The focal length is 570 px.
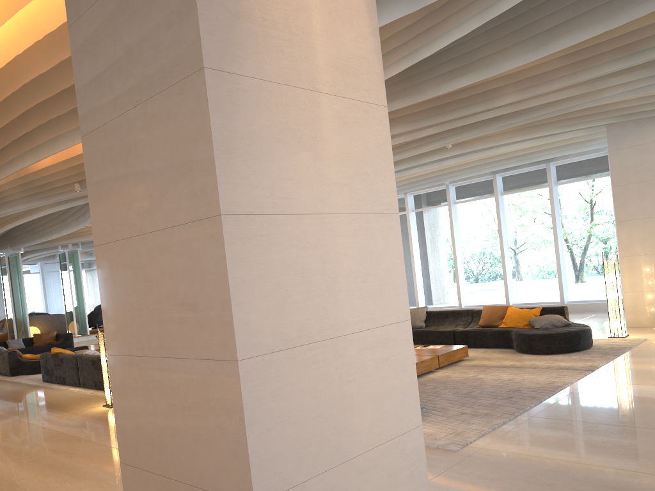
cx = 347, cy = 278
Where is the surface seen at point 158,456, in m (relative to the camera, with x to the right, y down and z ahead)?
(-0.98, 0.92, 2.95)

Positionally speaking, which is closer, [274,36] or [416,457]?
[274,36]

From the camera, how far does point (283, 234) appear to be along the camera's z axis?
8.69ft

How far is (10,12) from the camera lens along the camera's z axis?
476cm

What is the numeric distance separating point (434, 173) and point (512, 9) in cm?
885

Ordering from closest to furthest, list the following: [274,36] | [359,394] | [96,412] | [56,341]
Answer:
[274,36] < [359,394] < [96,412] < [56,341]

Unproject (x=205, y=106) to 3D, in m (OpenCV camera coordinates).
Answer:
(-0.60, -0.73, 2.41)

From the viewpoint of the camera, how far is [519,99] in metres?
7.30

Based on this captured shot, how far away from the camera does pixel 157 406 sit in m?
2.92

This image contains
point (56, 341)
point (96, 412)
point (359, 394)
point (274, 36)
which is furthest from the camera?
point (56, 341)

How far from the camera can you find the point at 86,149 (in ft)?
10.5

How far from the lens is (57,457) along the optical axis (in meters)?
5.79

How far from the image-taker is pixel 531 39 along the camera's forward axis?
570cm

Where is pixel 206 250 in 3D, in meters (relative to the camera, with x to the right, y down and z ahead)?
(-0.62, -0.12, 2.49)

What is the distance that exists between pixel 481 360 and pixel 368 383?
5.71m

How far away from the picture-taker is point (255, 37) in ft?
8.56

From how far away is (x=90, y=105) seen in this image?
3120mm

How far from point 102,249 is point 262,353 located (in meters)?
1.30

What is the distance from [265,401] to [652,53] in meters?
5.98

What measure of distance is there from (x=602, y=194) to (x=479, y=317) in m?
4.89

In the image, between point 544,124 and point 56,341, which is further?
point 56,341

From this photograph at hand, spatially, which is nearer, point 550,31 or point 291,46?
point 291,46

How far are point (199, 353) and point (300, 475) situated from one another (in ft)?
2.40
